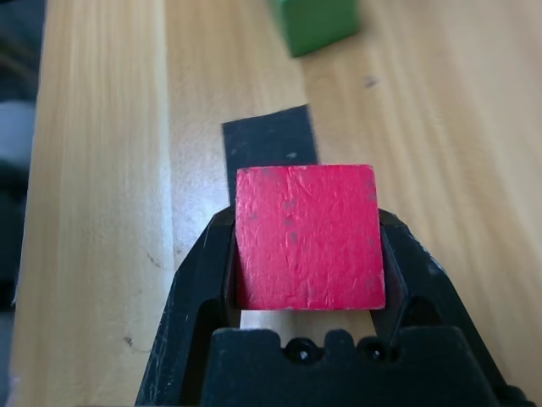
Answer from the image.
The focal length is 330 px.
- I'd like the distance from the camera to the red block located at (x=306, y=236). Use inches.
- 3.9 in
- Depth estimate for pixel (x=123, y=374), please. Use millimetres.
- 151 mm
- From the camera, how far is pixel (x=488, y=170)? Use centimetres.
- 15.0 cm
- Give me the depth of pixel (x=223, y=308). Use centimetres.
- 8.2 cm
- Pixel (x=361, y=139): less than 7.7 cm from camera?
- No
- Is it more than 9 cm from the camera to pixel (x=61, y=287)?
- Yes
